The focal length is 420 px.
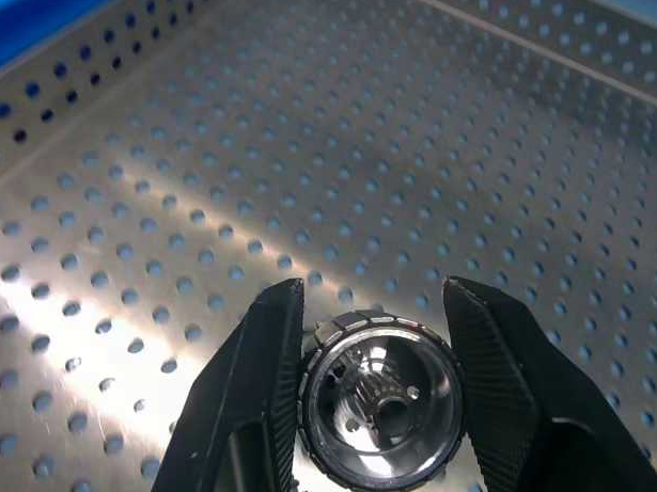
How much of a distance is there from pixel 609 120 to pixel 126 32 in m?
0.32

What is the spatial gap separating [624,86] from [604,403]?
1.115ft

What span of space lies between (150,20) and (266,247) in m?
0.14

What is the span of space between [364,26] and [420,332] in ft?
0.90

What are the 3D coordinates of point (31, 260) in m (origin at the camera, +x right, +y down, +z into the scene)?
(-0.126, 0.006, 0.175)

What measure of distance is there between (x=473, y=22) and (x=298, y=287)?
31.9cm

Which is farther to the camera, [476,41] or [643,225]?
[476,41]

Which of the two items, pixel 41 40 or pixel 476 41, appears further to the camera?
pixel 476 41

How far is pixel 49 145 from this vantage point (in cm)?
20.3

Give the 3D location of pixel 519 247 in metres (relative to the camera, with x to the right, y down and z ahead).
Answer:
(0.104, 0.001, 0.228)

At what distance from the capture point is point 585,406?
0.197ft

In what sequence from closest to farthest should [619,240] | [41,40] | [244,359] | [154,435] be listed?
[244,359], [154,435], [41,40], [619,240]

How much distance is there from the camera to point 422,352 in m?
0.09

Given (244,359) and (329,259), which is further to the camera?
(329,259)

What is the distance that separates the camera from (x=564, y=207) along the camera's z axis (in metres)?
0.25

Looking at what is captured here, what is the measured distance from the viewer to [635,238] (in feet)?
0.81

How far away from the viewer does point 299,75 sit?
262mm

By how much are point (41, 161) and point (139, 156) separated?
4.4cm

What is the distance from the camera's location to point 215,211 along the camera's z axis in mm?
204

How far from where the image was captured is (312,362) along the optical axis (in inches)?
3.31

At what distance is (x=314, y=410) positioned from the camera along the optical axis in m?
0.09

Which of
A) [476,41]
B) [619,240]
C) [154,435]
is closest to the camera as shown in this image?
[154,435]

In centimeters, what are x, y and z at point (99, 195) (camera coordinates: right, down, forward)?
(-10.8, -2.4, 19.6)
